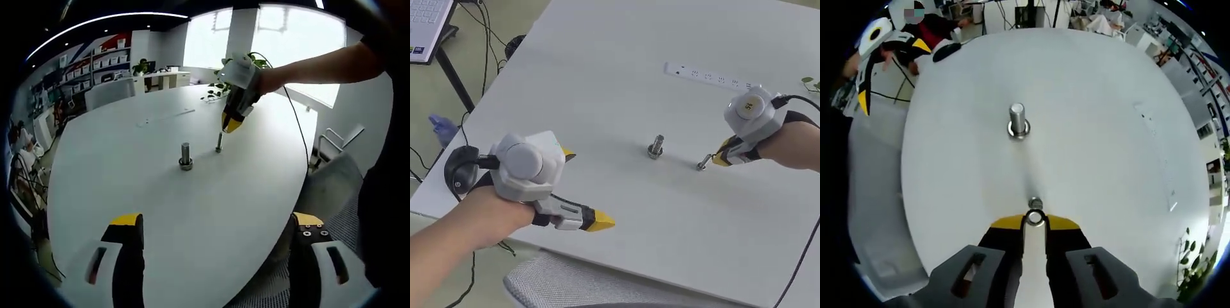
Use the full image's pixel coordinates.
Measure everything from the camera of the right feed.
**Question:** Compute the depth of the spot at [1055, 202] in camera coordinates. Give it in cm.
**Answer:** around 18.9 cm

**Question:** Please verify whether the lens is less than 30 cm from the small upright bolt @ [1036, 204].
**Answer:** yes

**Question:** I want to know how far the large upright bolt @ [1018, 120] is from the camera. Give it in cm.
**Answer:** around 16.7 cm

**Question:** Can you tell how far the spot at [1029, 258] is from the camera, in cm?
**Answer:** around 16.4 cm

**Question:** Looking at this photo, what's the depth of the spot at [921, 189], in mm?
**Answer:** around 185 mm

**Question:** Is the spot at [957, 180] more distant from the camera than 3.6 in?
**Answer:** yes

